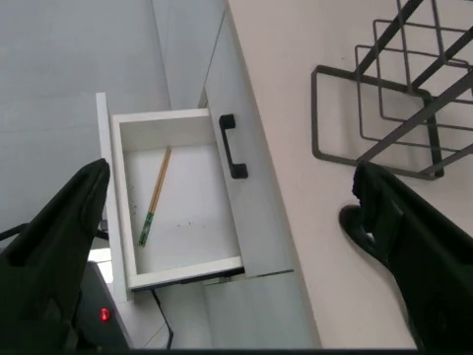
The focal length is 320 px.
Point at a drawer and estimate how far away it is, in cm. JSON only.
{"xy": [262, 225], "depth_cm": 43.0}
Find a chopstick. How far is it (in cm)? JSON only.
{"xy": [168, 152], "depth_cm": 75.8}
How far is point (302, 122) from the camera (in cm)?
35.9
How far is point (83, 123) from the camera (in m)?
1.143
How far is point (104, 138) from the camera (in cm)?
57.7
